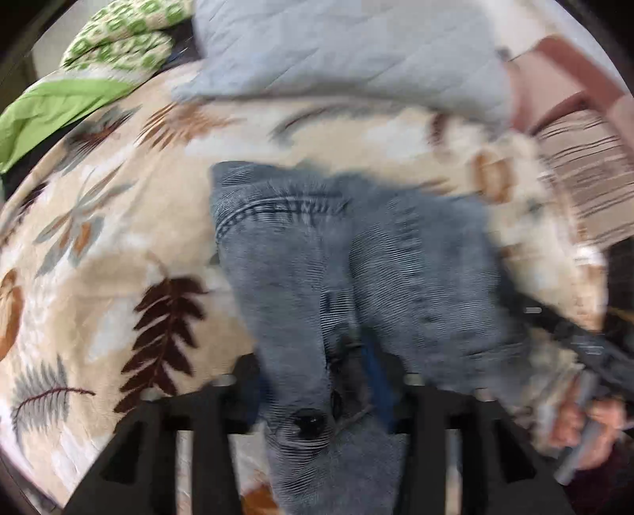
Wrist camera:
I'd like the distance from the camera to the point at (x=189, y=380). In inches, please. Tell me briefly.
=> Along the camera's viewing axis, the point at (x=189, y=380) is 5.5 inches out.
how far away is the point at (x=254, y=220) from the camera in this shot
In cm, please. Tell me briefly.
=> The depth of the point at (x=254, y=220) is 12.9 centimeters.
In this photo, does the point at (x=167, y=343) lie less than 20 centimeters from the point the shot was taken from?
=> Yes
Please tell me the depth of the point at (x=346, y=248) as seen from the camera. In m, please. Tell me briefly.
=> Seen from the camera, the point at (x=346, y=248) lies at a depth of 0.145 meters.
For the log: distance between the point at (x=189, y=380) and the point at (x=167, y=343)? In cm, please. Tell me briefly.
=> The Euclidean distance from the point at (x=189, y=380) to the point at (x=167, y=343) measures 3.1 centimeters.
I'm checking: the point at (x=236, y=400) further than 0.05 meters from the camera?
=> Yes
